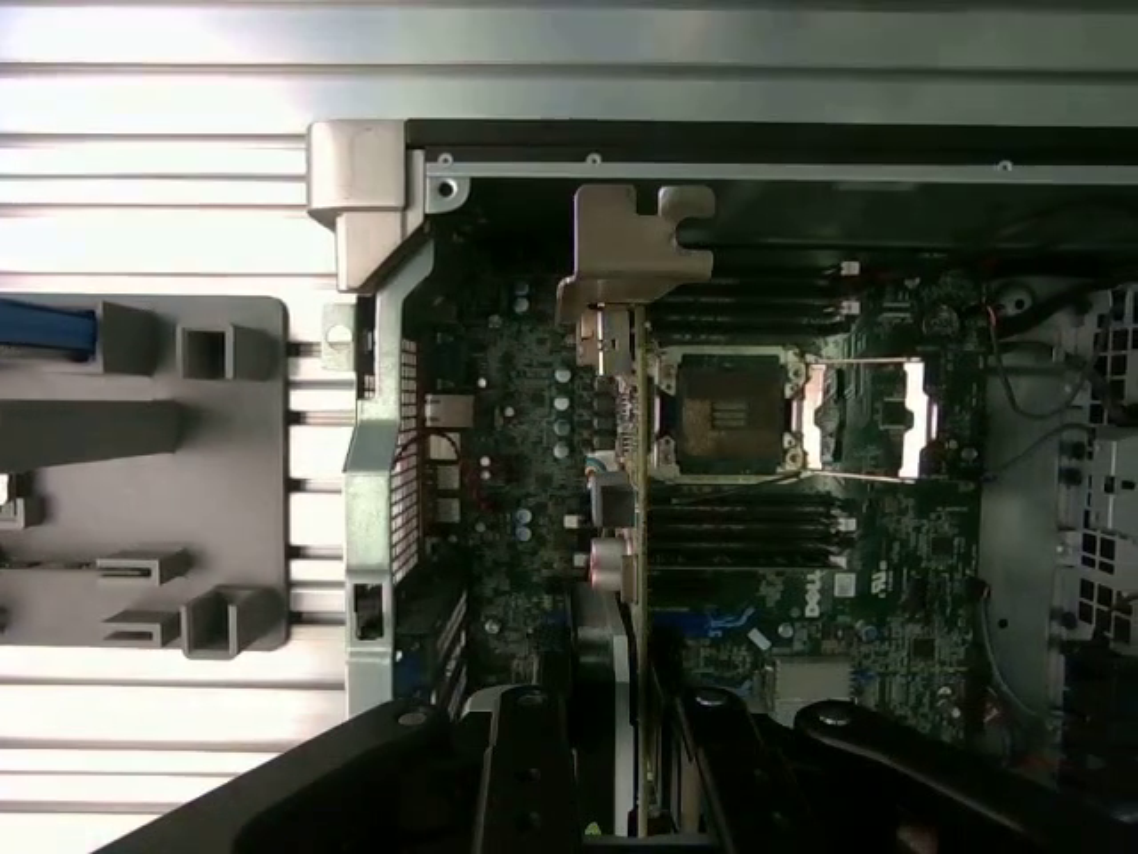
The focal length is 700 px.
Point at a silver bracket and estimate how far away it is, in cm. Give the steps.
Position in the image: (365, 178)
Opposite edges: (366, 121), (366, 289)
Span in the image = 289 - 121 = 168 px
Physical span ≈ 5.5 cm
Distance = focal length * physical span / span in the image = 700 * 5.5 / 168 = 22.9 cm
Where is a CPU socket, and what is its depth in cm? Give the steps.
Position in the image: (729, 401)
Opposite edges: (727, 482), (730, 347)
Span in the image = sqrt((730 - 727)^2 + (482 - 347)^2) = 135 px
Physical span ≈ 7.4 cm
Distance = focal length * physical span / span in the image = 700 * 7.4 / 135 = 38.4 cm
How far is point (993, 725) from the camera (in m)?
0.39
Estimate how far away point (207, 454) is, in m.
0.41
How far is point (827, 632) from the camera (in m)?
0.39
